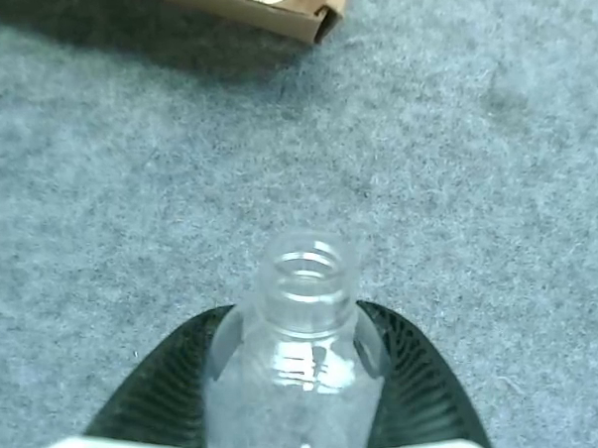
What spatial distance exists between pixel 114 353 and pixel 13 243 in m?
0.057

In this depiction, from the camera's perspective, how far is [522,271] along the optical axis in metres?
0.188

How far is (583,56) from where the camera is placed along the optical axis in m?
0.175

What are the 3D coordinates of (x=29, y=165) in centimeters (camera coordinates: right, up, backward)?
(-10.0, 2.2, -17.1)

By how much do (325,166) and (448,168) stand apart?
0.164 feet

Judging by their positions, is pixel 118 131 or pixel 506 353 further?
pixel 506 353

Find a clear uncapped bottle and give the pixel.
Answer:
[299, 380]

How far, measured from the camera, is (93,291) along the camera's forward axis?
0.590 ft

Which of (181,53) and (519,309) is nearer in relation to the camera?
(181,53)

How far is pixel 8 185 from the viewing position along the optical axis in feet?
0.564

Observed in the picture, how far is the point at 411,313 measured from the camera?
188 millimetres

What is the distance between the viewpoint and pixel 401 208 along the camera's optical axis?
0.592 ft

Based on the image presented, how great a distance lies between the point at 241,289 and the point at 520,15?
0.503 feet

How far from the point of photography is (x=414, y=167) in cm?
17.8

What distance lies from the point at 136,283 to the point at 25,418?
7.4cm

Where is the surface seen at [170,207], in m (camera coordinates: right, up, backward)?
(-0.050, 0.006, -0.176)

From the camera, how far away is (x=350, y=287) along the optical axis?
0.597ft
